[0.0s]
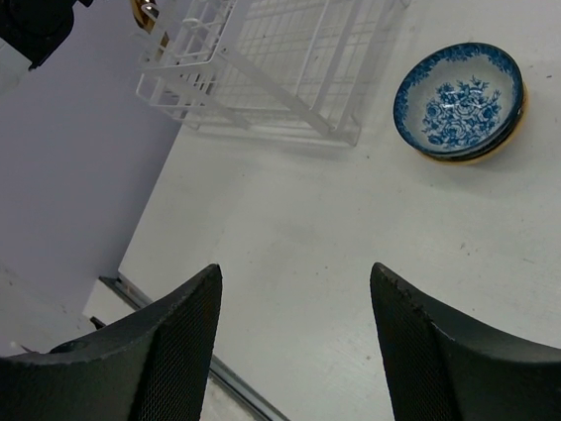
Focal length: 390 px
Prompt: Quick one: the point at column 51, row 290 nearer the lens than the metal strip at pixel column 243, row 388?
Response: Nope

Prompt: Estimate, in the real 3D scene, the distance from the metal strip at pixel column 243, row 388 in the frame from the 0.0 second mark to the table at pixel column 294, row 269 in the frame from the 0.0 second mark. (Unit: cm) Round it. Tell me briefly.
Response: Approximately 17 centimeters.

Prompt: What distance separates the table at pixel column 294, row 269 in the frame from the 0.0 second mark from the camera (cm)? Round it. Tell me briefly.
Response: That's 53 centimeters.

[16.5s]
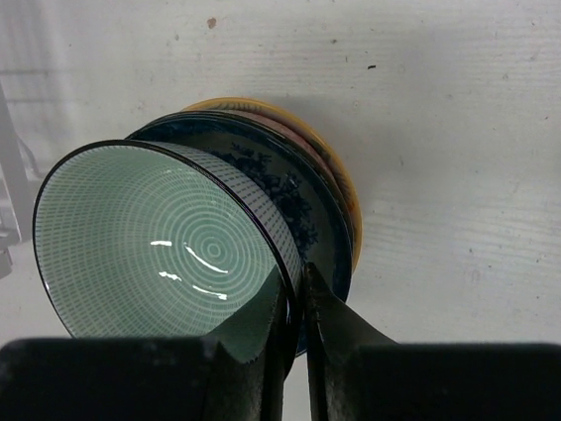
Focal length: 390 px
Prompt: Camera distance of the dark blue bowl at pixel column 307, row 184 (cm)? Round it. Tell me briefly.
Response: Roughly 15 centimeters from the viewpoint.

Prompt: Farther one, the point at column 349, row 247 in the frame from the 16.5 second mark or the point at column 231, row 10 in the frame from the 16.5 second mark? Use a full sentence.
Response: The more distant is the point at column 231, row 10 in the frame from the 16.5 second mark.

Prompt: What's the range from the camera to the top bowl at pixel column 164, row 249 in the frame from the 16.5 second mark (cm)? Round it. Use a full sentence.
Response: The camera is 18 centimeters from the top bowl at pixel column 164, row 249 in the frame from the 16.5 second mark.

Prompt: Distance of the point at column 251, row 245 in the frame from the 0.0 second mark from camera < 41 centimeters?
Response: Nope

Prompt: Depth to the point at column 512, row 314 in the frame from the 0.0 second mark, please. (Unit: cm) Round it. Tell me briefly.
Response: It's roughly 35 centimeters from the lens.

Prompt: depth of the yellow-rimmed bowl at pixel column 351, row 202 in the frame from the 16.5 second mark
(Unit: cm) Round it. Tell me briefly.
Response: About 17 centimeters from the camera.

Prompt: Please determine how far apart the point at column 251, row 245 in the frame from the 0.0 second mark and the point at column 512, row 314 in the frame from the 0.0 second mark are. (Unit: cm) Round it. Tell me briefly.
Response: I'd say 36 centimeters.

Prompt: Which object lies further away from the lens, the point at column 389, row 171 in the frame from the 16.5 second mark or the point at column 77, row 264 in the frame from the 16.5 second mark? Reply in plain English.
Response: Probably the point at column 389, row 171 in the frame from the 16.5 second mark.

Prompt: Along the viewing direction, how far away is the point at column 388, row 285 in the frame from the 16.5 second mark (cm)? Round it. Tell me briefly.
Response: Maybe 24 centimeters.

